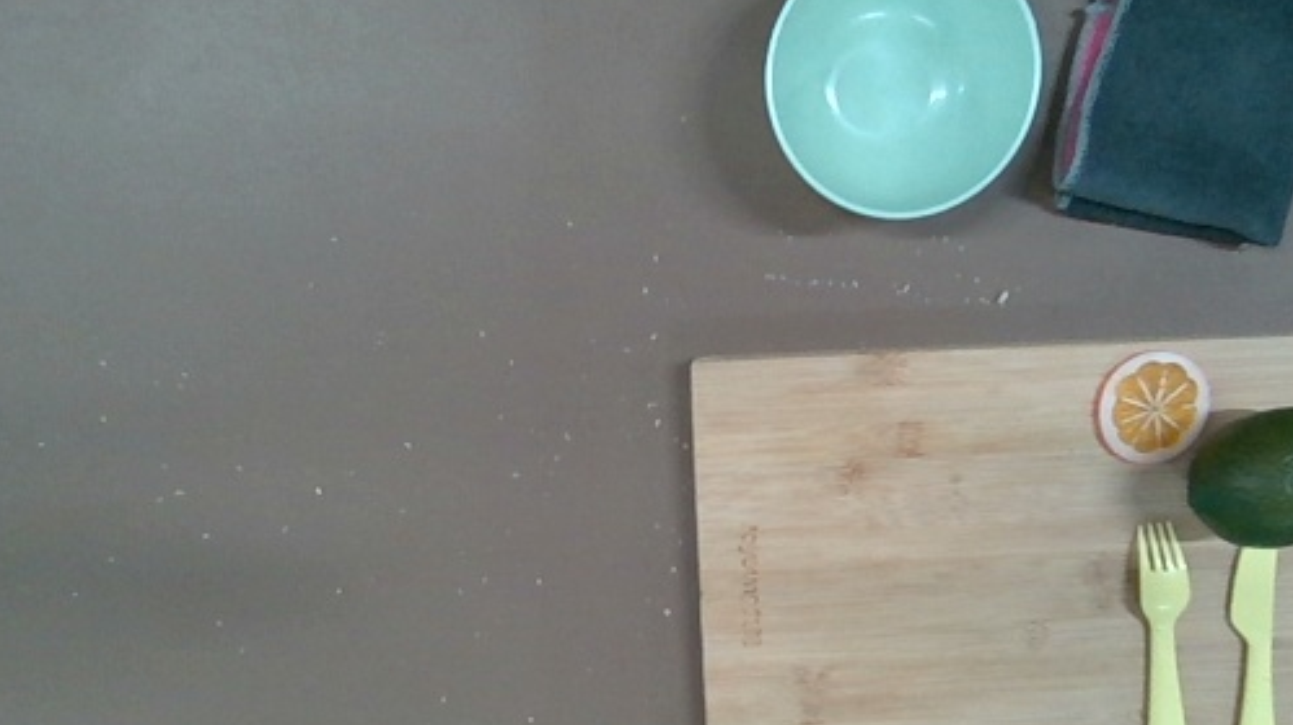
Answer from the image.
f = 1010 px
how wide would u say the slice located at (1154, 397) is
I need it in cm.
5.6
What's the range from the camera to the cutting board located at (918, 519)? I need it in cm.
51.9
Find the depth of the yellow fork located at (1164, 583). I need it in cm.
51.7
